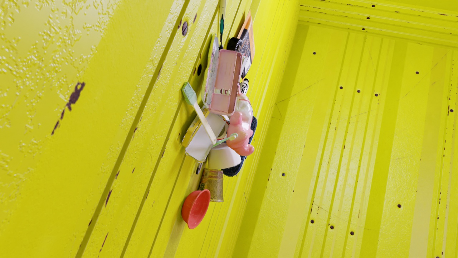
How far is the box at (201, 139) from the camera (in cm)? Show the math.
Edges: (215, 114), (189, 156)
Real span parallel to the image plane ≈ 13.7 cm
Apparent span = √((215 - 189)² + (156 - 114)²) = 49 px
Focal length ≈ 330 px
Distance from the camera = focal length × real span / apparent span = 330 × 13.7 / 49 = 92.3 cm
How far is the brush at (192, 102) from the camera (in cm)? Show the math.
Edges: (184, 83), (214, 144)
Real span parallel to the image plane ≈ 17.4 cm
Apparent span = √((214 - 184)² + (144 - 83)²) = 68 px
Distance from the camera = focal length × real span / apparent span = 330 × 17.4 / 68 = 84.4 cm
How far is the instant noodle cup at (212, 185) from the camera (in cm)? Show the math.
Edges: (211, 169), (211, 201)
Real span parallel to the image plane ≈ 11.1 cm
Apparent span = 201 - 169 = 32 px
Distance from the camera = focal length × real span / apparent span = 330 × 11.1 / 32 = 114.5 cm
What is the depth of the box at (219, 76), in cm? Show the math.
Edges: (228, 49), (215, 114)
Real span parallel to the image plane ≈ 17.7 cm
Apparent span = √((228 - 215)² + (114 - 49)²) = 66 px
Distance from the camera = focal length × real span / apparent span = 330 × 17.7 / 66 = 88.5 cm
